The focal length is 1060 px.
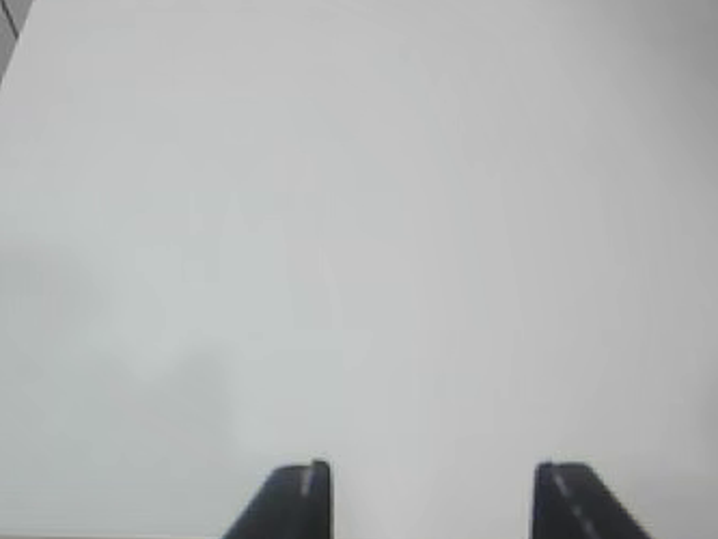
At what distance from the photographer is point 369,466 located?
36.0 cm

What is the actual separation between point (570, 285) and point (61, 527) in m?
0.198

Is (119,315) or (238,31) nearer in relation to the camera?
(119,315)

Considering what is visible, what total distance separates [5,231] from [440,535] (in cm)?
21.1

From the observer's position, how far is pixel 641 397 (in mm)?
368

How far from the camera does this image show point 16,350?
39.5 centimetres

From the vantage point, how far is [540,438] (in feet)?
1.185

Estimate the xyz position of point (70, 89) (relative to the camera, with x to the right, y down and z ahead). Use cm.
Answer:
(-12.6, -7.9, 47.1)

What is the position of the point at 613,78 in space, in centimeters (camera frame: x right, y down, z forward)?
(11.1, -8.4, 45.9)

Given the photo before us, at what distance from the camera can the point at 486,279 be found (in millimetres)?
401

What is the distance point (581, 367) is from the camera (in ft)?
1.236

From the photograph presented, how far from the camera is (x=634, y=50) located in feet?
1.539

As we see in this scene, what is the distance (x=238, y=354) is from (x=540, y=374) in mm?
109

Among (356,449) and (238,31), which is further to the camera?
(238,31)

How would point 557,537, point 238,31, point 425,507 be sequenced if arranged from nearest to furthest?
point 557,537 → point 425,507 → point 238,31

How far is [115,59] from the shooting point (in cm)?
48.1

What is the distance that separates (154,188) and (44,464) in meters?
0.122

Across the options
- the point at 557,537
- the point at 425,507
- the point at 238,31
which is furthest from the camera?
the point at 238,31

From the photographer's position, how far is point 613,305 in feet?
1.282

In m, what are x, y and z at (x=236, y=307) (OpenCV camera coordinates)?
(-0.046, 0.014, 0.400)

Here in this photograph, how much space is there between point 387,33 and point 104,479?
9.29 inches

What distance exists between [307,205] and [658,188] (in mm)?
142

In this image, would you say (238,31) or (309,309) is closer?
(309,309)
